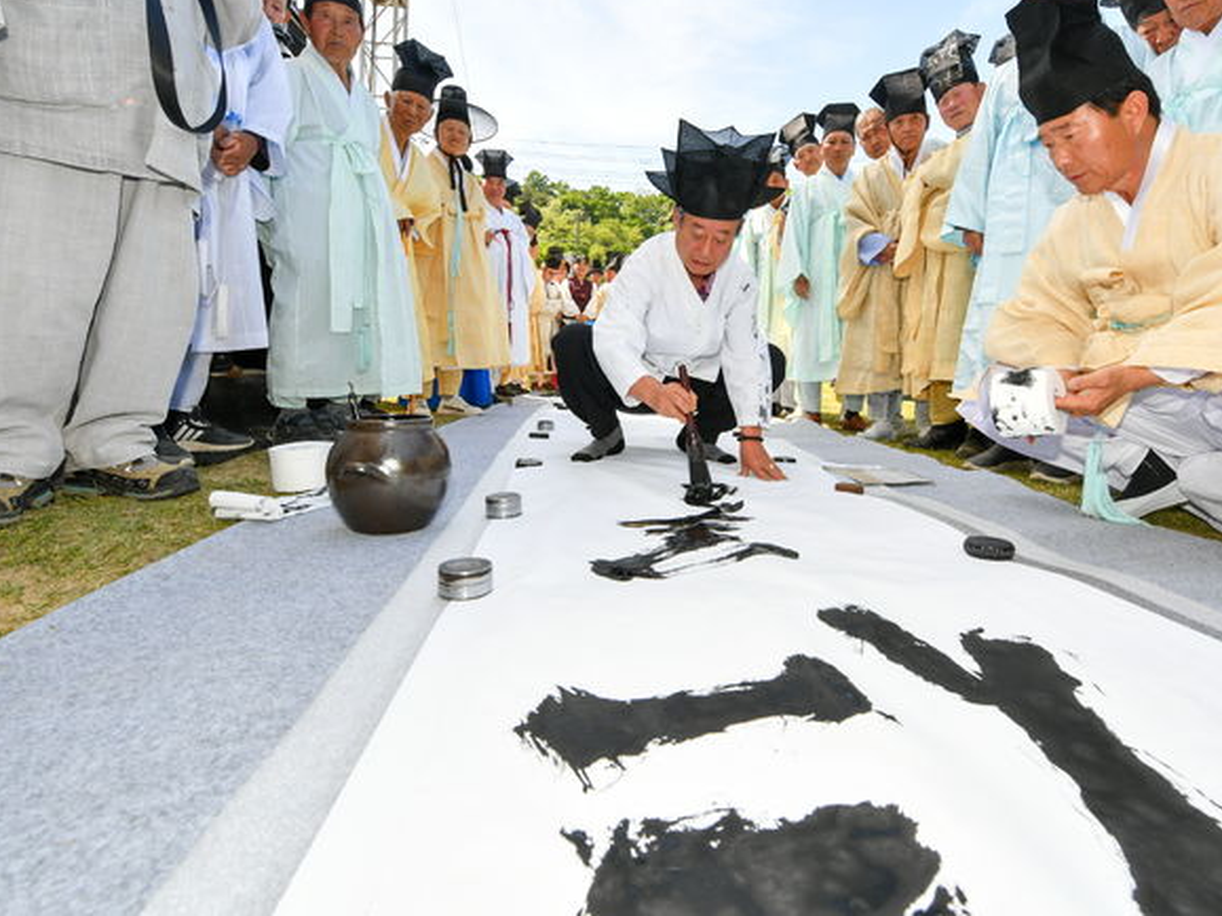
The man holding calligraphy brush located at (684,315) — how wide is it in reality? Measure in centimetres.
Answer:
The man holding calligraphy brush located at (684,315) has a width of 70.4cm.
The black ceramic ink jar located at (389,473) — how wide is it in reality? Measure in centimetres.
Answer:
The black ceramic ink jar located at (389,473) has a width of 26.2cm.
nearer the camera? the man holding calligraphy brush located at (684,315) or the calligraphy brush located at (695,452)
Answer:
Of the man holding calligraphy brush located at (684,315) and the calligraphy brush located at (695,452), the shallower in depth is the calligraphy brush.
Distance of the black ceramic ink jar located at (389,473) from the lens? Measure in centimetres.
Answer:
The black ceramic ink jar located at (389,473) has a depth from the camera of 183.9cm.
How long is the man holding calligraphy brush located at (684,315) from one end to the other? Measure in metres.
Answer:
The physical length of the man holding calligraphy brush located at (684,315) comes to roughly 1.112m.
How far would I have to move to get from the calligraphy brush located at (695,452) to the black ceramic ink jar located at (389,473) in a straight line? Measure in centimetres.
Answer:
From the calligraphy brush located at (695,452) to the black ceramic ink jar located at (389,473) it is 80.1cm.
